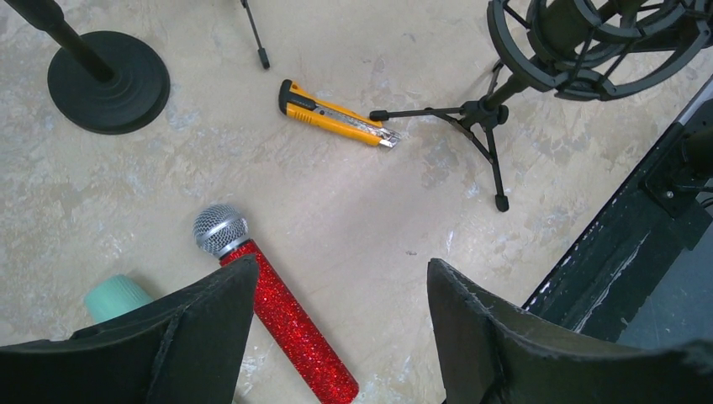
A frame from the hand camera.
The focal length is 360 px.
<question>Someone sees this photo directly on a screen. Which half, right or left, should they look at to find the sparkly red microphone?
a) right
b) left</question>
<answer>b)</answer>
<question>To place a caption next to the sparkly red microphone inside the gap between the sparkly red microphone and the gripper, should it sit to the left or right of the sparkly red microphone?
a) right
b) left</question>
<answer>a)</answer>
